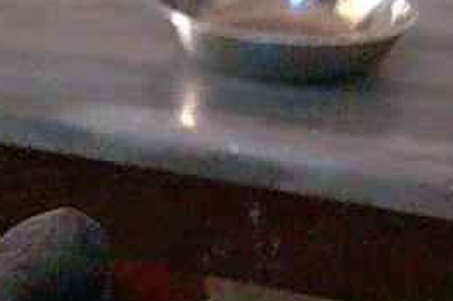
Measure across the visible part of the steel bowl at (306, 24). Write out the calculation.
Physical span ~ 11.9 cm
Edge pixels: (172, 24), (414, 24)
Span in pixels = 414 - 172 = 242 px
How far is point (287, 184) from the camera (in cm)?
29.3
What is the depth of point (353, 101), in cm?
33.1
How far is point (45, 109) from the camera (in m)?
0.299
